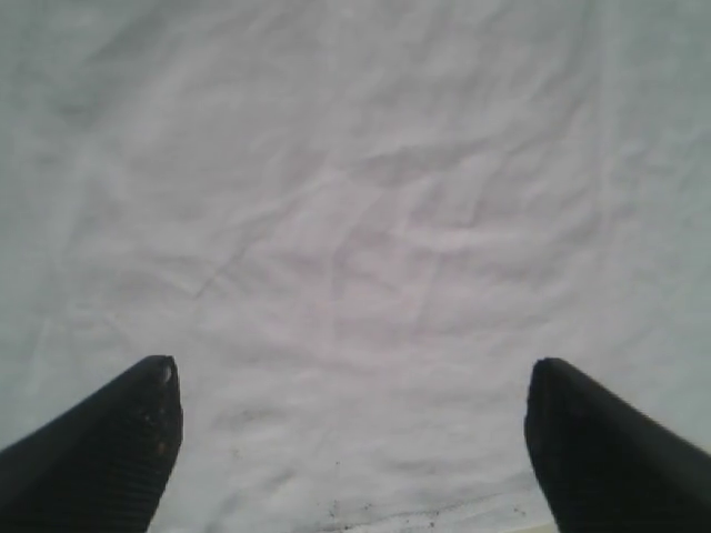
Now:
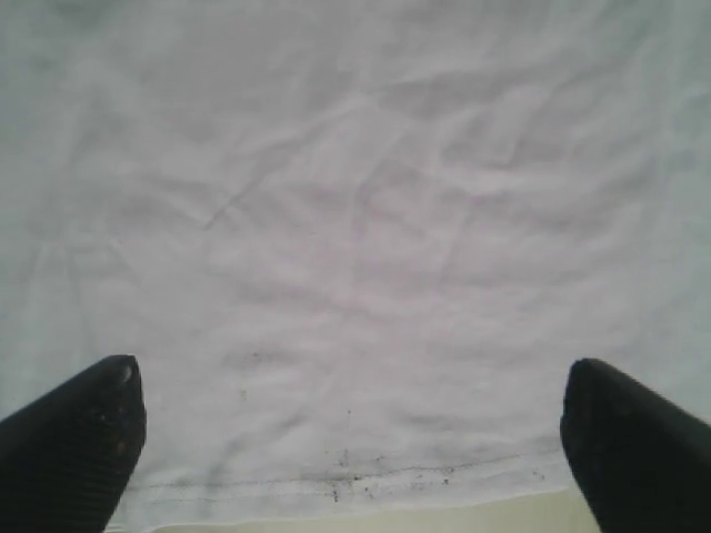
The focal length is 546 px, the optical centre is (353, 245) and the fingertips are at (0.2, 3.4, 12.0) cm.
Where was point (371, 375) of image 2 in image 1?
[356, 425]
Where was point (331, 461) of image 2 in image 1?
[322, 512]
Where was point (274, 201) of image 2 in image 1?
[259, 268]
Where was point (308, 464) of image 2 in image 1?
[300, 517]
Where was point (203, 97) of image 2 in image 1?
[191, 179]
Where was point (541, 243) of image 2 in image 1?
[503, 293]
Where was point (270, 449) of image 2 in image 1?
[263, 504]
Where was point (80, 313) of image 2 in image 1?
[78, 384]
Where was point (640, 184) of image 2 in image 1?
[588, 236]
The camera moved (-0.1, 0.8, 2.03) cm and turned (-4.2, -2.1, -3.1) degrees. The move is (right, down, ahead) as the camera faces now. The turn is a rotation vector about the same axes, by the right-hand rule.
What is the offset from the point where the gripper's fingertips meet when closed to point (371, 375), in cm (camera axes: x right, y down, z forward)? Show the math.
Match in image 1: (356, 425)
Lens distortion: small
Corrected for the turn = (356, 425) rotated by (4.2, 2.1, 3.1) degrees = (367, 382)
Parallax in y = 382 - 375 = 7 px, too small to triangulate
Depth: about 23.5 cm
Right of the camera = (x - centre x) * depth / focal length = (371 - 353) * 23.5 / 546 = 0.8 cm
Down from the camera = (y - centre y) * depth / focal length = (375 - 245) * 23.5 / 546 = 5.6 cm
Offset = (right, down, depth) - fingertips = (0.8, 5.6, 23.5) - (0.2, 3.4, 12.0) = (0.6, 2.2, 11.5) cm
Between the fingers? no
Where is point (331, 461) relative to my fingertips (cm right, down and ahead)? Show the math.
Match in image 1: (322, 512)
Lens distortion: small
Corrected for the turn = (322, 512) rotated by (4.2, 2.1, 3.1) degrees = (330, 462)
Parallax in x = 330 - 331 = -1 px, too small to triangulate
Depth: about 24.3 cm
Right of the camera = (x - centre x) * depth / focal length = (331 - 353) * 24.3 / 546 = -1.0 cm
Down from the camera = (y - centre y) * depth / focal length = (461 - 245) * 24.3 / 546 = 9.6 cm
Offset = (right, down, depth) - fingertips = (-1.0, 9.6, 24.3) - (0.2, 3.4, 12.0) = (-1.2, 6.2, 12.3) cm
Between the fingers? no
